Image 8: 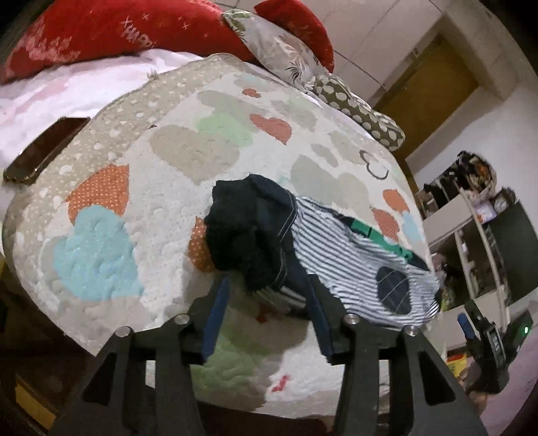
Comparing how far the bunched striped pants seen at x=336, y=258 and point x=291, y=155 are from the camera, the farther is point x=291, y=155.
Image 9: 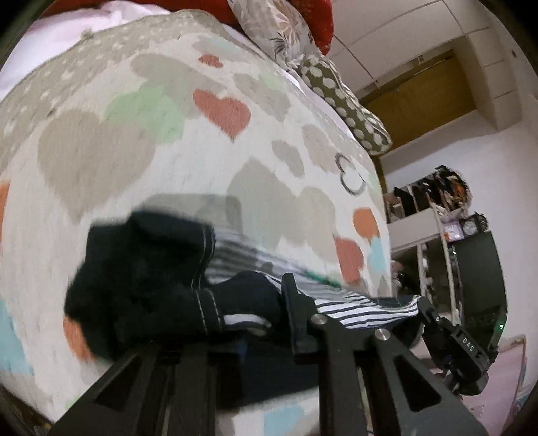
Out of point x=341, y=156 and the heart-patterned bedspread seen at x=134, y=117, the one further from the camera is point x=341, y=156.
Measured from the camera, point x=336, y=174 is 0.40 meters away.
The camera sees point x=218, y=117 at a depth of 0.24 meters.
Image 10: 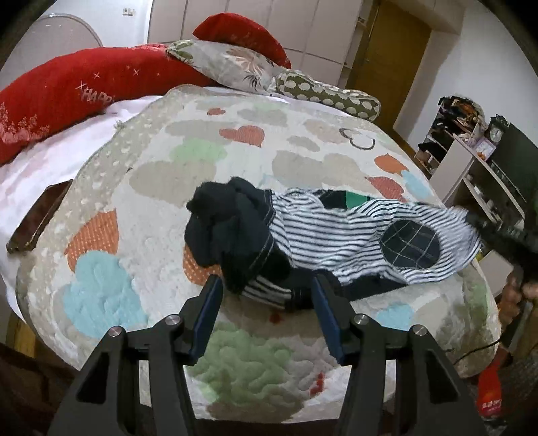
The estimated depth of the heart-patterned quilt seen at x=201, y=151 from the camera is 0.32 meters.
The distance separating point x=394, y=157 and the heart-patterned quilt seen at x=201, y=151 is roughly 0.48 meters.
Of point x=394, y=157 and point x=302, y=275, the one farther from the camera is point x=394, y=157.
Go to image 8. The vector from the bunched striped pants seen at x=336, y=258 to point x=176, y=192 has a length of 0.20 meters.
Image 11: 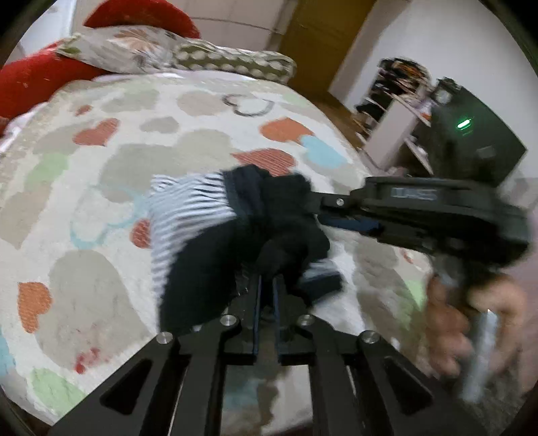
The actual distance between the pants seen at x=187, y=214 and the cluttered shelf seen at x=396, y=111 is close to 1.73 meters.
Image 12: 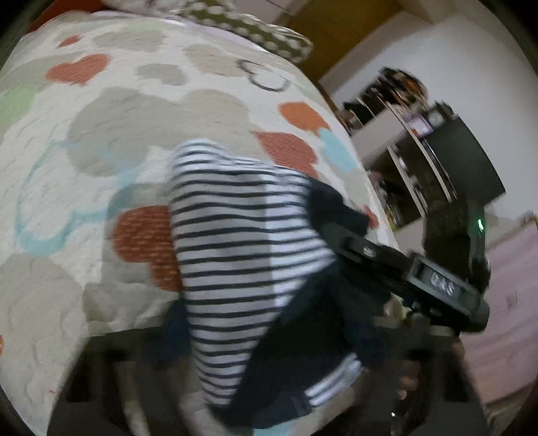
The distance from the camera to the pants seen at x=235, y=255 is 0.10 meters.
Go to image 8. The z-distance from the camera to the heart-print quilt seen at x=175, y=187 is 0.21 meters.
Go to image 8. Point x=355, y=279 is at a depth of 0.24 meters.
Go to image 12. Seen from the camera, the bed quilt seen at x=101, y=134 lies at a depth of 0.11 meters.
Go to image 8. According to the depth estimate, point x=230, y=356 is 0.16 meters from the camera.
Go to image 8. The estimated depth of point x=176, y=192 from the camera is 0.21 meters.
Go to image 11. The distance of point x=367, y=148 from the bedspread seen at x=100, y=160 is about 1.82 meters.
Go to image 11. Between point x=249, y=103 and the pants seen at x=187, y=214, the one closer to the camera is the pants seen at x=187, y=214.
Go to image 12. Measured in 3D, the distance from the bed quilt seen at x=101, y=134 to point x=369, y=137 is 1.73 meters.
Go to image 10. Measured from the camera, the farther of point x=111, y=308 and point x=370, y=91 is point x=370, y=91.
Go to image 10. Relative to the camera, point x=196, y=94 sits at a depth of 0.51 meters.
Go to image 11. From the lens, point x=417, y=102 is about 1.22 meters away.
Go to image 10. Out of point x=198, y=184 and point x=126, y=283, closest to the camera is point x=126, y=283.
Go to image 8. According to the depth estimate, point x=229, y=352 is 0.16 meters from the camera.
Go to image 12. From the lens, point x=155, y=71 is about 0.17 meters away.
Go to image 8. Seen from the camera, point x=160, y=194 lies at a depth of 0.20 meters.
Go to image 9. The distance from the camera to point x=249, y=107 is 0.28 meters.
